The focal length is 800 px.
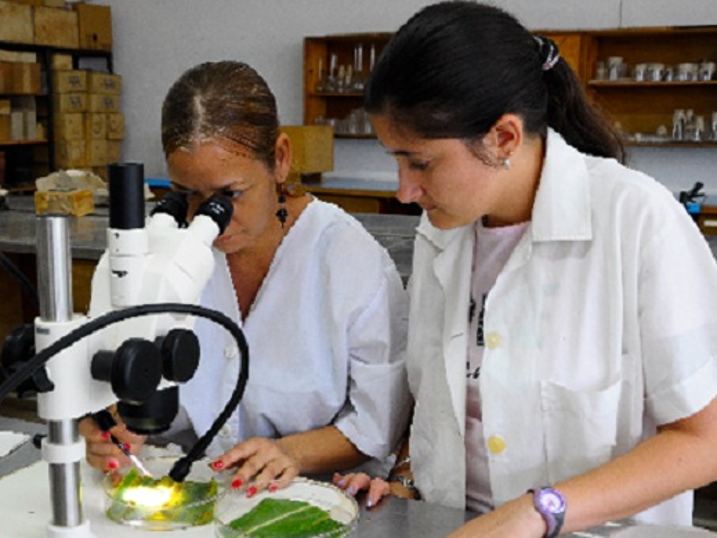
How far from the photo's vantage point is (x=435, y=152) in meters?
1.06

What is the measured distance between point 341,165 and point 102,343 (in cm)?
551

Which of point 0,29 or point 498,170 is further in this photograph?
point 0,29

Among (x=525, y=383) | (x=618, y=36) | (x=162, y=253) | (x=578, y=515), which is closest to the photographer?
(x=162, y=253)

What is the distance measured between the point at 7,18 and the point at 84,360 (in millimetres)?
5683

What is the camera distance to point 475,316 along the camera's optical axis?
123 cm

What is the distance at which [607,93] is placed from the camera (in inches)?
206

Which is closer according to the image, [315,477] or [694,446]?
[694,446]

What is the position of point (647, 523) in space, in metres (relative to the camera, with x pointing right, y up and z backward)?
(0.37, -0.33, -1.05)

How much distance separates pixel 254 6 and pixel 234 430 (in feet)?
17.9

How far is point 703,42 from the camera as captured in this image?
16.3 ft

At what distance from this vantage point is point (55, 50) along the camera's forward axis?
238 inches

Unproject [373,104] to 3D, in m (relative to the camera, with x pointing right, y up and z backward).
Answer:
(0.02, 0.22, -1.09)

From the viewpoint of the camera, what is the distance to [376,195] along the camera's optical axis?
5.24 m

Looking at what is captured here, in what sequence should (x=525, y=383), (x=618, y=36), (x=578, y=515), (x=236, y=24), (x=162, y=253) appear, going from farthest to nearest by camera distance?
(x=236, y=24) → (x=618, y=36) → (x=525, y=383) → (x=578, y=515) → (x=162, y=253)

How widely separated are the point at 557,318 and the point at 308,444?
1.46 feet

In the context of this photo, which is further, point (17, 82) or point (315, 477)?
point (17, 82)

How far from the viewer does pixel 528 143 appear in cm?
114

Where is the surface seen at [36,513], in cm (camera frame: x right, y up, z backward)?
(-40, -30, -98)

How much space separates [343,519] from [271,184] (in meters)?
0.60

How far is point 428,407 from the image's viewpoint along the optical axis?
1239 mm

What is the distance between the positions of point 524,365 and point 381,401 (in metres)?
0.30

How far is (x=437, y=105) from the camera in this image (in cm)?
103
